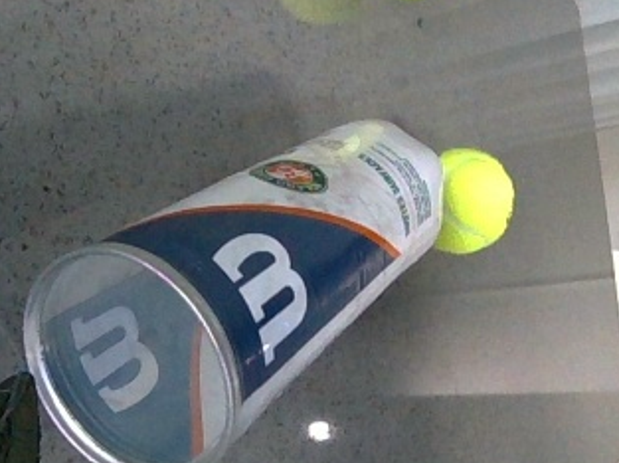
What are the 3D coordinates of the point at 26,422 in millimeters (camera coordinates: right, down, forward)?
(-35, 23, 95)

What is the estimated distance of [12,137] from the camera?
245 mm

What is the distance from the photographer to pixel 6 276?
234mm

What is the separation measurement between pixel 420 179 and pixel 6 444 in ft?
0.806

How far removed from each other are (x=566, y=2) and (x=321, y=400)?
941mm

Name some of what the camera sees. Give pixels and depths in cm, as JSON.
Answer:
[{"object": "can", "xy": [226, 319], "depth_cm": 19.0}]

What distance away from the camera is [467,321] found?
0.608 meters

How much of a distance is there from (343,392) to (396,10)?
289mm

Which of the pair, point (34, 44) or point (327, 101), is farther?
point (327, 101)

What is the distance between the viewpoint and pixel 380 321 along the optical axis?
0.471 meters

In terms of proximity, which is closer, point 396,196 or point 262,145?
point 396,196

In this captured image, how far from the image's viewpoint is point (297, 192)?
0.243 metres

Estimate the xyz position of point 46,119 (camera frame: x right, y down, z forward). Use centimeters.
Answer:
(-8.7, -3.7, 25.9)

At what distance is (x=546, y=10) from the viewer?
3.377 ft

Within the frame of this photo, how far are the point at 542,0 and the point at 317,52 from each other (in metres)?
0.662

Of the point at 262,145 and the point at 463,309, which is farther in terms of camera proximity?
the point at 463,309

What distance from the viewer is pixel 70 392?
0.635 ft

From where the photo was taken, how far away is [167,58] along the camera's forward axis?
0.323 meters
